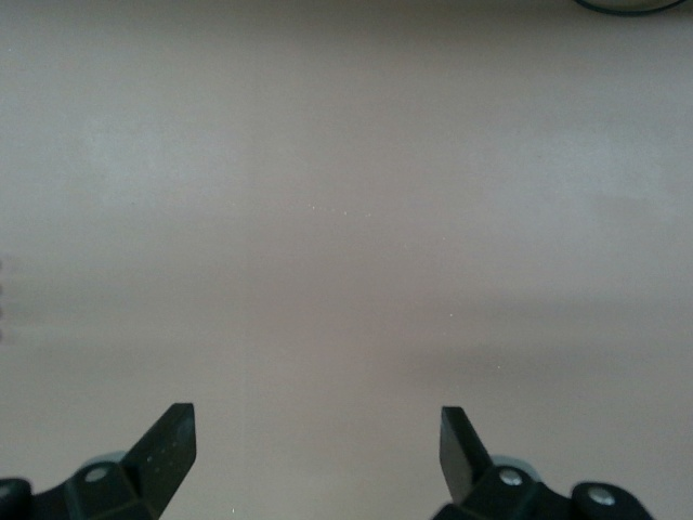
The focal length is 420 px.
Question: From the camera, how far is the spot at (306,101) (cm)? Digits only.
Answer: 53.4

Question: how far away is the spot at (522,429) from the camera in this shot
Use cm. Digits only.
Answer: 58.8

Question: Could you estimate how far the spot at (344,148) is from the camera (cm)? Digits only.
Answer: 54.1

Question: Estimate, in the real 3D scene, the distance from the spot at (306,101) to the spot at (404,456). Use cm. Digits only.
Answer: 50.1

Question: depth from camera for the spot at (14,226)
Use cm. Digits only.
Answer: 54.2

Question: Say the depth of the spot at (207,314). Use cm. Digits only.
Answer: 56.1

